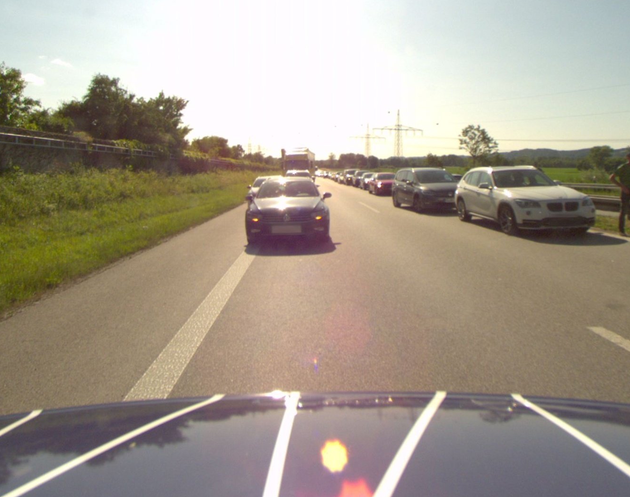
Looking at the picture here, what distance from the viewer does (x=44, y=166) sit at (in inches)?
547

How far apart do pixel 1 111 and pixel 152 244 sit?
26.9 ft

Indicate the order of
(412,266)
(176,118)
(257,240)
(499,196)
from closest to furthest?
(412,266)
(257,240)
(499,196)
(176,118)

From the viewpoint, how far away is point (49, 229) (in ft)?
35.9

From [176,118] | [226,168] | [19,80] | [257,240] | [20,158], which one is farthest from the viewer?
[226,168]

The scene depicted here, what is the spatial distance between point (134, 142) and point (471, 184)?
56.2ft

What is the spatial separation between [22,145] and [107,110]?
37.1 feet

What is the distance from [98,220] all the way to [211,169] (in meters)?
25.5

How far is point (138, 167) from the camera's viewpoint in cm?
2141

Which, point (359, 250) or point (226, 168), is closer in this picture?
point (359, 250)

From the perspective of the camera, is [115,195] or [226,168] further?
[226,168]

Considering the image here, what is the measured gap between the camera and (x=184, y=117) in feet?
99.1

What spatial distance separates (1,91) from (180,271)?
11.4m

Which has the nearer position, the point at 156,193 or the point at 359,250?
the point at 359,250

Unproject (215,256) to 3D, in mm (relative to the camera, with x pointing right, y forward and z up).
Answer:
(-2079, 8981, -134)

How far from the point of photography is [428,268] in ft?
24.4

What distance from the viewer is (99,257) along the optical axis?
27.5 feet

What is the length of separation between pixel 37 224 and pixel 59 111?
14206 millimetres

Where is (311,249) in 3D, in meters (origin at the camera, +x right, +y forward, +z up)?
(-0.09, 9.27, 0.01)

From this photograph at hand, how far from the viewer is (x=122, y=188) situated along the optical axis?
1669cm

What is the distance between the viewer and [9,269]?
780 centimetres

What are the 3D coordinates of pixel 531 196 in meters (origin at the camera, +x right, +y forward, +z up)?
(4.80, 9.76, 1.20)

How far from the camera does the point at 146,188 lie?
19495mm
